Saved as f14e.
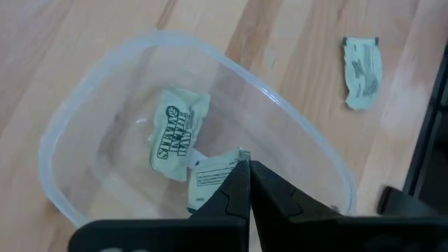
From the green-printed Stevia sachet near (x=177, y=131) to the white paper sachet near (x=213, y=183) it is 4 centimetres.
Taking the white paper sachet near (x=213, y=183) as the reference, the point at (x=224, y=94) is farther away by 3 centimetres.
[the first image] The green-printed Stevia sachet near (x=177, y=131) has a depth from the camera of 14 centimetres.
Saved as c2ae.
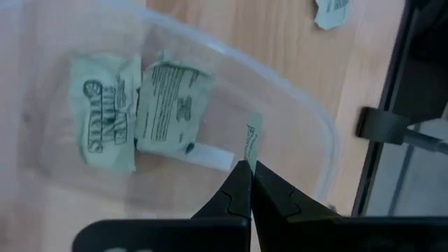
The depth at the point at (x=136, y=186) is 12 centimetres.
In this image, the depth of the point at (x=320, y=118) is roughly 16 centimetres.
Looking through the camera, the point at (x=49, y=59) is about 10 centimetres away.
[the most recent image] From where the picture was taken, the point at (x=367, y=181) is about 19 centimetres away.
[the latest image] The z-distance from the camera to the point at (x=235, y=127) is 14 centimetres.
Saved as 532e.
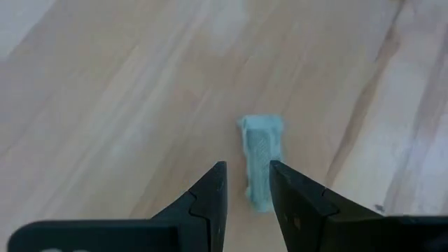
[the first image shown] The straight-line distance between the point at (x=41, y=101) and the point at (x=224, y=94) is 11 centimetres.
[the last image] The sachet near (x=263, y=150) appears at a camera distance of 13 centimetres.
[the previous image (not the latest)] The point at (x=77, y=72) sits 10 centimetres from the camera.
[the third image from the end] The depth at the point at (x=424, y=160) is 20 centimetres.
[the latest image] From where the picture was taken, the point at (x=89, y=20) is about 12 centimetres away.
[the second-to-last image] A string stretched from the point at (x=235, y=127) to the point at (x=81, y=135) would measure 8 centimetres.
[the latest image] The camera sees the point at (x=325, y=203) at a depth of 7 centimetres.
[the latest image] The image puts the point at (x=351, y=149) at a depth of 15 centimetres.
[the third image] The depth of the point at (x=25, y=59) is 11 centimetres.
